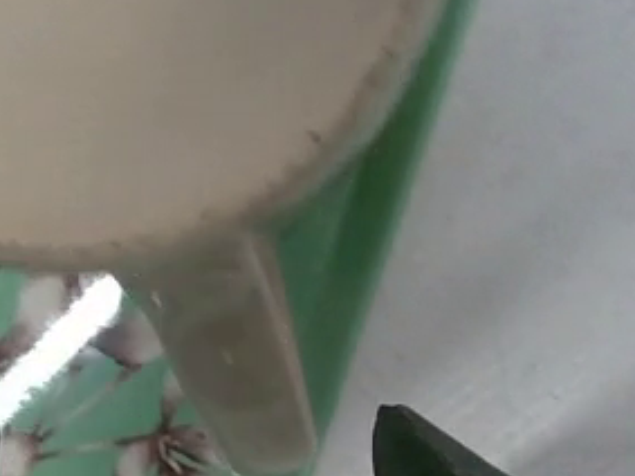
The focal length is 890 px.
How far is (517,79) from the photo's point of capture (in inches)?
8.76

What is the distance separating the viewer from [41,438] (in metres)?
0.22

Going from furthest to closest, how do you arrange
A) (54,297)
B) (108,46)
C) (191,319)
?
(54,297)
(191,319)
(108,46)

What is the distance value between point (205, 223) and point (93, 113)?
0.01 meters

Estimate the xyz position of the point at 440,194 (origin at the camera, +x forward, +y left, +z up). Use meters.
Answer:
(0.224, -0.030, 0.010)

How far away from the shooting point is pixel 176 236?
82 millimetres

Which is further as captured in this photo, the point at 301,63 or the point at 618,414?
the point at 618,414

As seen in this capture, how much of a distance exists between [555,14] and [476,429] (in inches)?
4.04

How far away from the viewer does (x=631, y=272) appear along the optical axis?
226 mm

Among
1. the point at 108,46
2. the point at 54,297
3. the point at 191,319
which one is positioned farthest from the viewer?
the point at 54,297

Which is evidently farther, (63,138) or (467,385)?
(467,385)

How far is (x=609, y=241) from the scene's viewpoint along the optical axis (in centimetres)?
22.6

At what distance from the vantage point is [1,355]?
0.22 m

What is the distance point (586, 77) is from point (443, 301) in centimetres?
6.3

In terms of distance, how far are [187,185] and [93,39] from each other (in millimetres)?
16

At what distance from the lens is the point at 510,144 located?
224mm

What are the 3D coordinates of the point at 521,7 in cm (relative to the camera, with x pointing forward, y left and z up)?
(22.1, -4.7, 5.4)

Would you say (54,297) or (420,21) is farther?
(54,297)

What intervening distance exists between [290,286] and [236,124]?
0.14 metres

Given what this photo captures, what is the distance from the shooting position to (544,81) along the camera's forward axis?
0.731 ft

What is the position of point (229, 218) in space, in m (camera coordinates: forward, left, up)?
(0.082, 0.008, 0.002)

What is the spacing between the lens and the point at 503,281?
0.23m
